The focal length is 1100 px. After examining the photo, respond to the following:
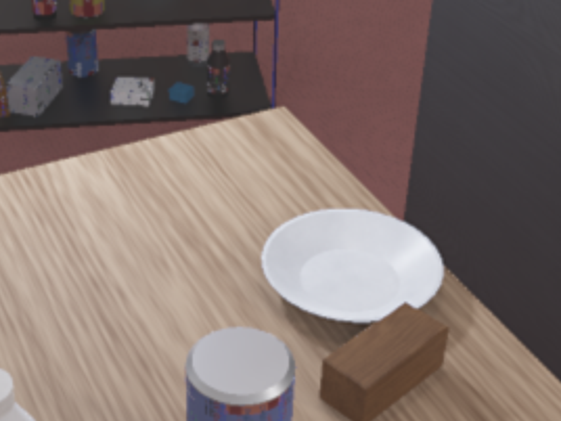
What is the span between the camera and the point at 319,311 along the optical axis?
852mm

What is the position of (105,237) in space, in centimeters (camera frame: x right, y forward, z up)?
(-15.2, 94.9, -2.4)

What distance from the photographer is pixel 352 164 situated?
7.602 ft

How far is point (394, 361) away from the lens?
0.781 metres

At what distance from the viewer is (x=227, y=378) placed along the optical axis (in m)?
0.645

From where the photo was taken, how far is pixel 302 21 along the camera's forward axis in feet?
9.335

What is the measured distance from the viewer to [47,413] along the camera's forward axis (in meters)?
0.779

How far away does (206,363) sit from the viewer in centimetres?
65.4

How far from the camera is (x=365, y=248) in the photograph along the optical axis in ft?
3.092

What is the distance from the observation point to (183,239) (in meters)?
0.951
